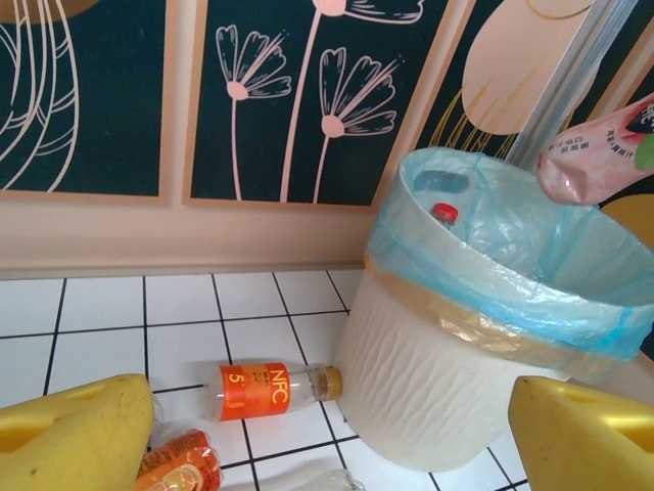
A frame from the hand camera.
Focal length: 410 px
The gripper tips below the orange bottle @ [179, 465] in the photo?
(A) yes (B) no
(B) no
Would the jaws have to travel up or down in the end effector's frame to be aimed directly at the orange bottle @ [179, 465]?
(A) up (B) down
(B) down
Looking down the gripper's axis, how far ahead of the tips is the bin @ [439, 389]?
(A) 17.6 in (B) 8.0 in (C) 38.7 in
(B) 8.0 in
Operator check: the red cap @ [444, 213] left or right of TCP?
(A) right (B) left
(A) right
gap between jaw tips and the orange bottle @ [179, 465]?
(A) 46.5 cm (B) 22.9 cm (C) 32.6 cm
(C) 32.6 cm
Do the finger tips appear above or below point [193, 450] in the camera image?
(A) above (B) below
(A) above
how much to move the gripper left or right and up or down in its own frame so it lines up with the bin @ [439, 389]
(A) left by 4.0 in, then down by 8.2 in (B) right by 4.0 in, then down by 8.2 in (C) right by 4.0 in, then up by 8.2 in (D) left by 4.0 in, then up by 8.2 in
(B) right by 4.0 in, then down by 8.2 in
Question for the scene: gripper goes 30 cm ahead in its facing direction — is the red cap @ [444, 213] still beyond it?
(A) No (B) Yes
(B) Yes
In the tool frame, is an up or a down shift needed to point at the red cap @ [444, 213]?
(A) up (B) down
(B) down
